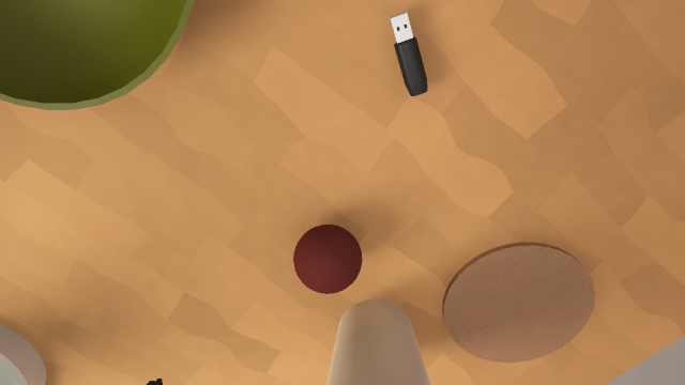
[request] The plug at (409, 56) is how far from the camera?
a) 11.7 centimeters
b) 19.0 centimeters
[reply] b) 19.0 centimeters
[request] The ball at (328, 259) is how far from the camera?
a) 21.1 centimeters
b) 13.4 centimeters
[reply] a) 21.1 centimeters
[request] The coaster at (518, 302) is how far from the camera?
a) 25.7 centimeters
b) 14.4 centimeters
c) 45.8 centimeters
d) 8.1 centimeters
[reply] a) 25.7 centimeters
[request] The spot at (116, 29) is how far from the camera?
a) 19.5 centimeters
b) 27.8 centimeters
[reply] a) 19.5 centimeters
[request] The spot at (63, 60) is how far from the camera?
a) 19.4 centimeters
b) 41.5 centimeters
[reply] a) 19.4 centimeters
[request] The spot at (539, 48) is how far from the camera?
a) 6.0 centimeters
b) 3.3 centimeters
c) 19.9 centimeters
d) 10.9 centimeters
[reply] c) 19.9 centimeters
